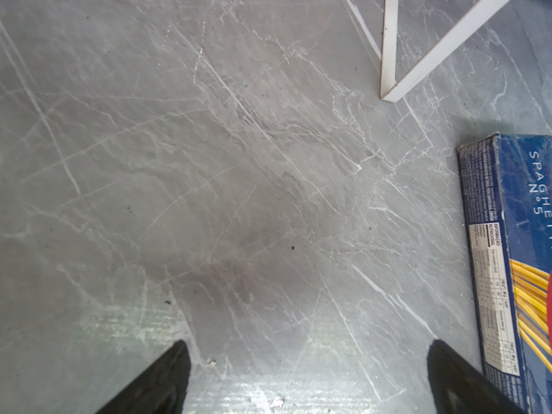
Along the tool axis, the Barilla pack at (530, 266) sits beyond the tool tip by 0.08 m.
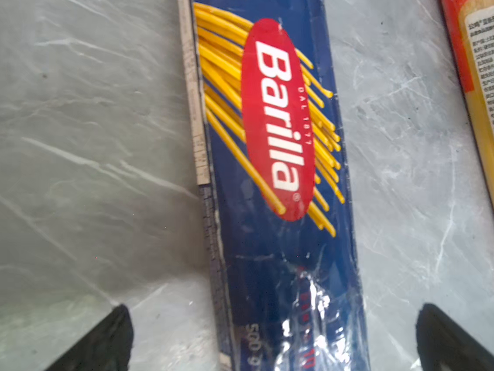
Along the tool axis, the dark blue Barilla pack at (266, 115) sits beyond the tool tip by 0.06 m.
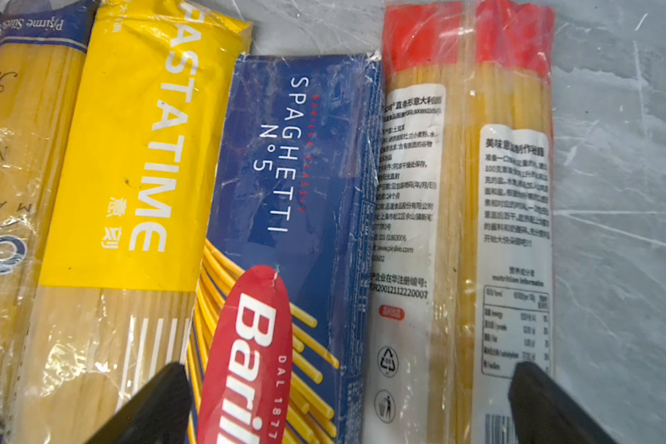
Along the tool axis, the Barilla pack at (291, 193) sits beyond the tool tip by 0.07 m.
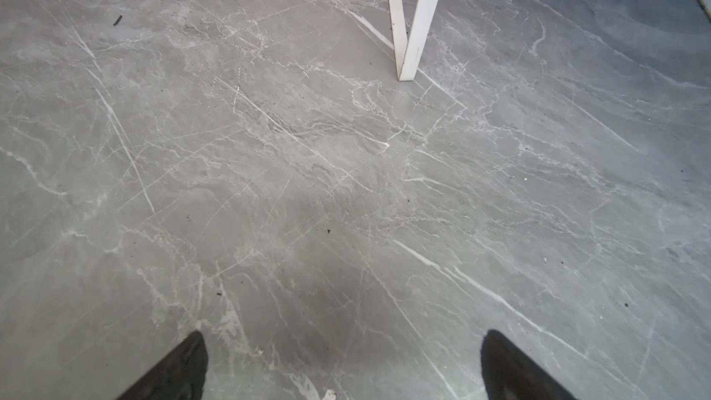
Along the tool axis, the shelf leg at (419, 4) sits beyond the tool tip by 0.13 m.
